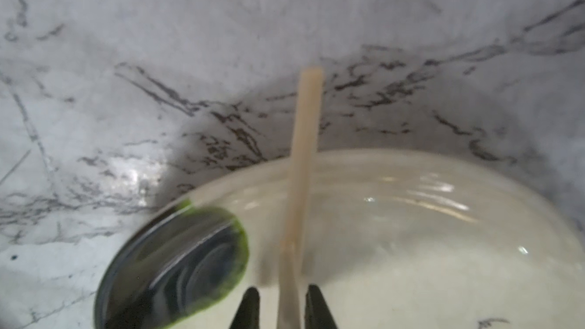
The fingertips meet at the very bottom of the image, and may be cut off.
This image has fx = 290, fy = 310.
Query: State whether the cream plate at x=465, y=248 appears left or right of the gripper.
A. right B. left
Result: A
